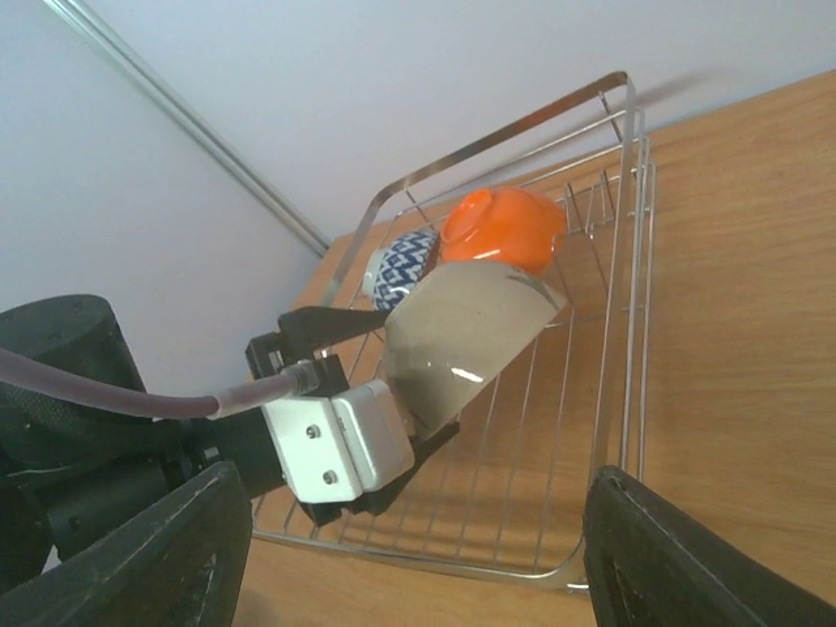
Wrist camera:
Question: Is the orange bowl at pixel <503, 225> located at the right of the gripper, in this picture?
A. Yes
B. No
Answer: A

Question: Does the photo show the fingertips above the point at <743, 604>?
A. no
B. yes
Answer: B

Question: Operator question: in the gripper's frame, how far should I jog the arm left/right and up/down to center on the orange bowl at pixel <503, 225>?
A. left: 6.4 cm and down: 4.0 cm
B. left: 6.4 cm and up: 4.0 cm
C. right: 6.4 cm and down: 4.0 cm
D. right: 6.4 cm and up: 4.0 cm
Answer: C

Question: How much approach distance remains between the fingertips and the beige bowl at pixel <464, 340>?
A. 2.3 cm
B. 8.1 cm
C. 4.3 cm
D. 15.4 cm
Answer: D

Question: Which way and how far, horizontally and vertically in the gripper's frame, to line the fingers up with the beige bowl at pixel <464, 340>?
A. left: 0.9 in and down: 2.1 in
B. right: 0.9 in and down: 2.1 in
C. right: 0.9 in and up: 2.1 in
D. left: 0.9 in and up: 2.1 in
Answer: B

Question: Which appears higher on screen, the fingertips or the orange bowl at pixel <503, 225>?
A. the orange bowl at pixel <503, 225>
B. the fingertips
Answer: A

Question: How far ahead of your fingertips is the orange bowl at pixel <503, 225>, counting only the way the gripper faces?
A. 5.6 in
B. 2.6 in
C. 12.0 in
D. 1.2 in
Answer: C

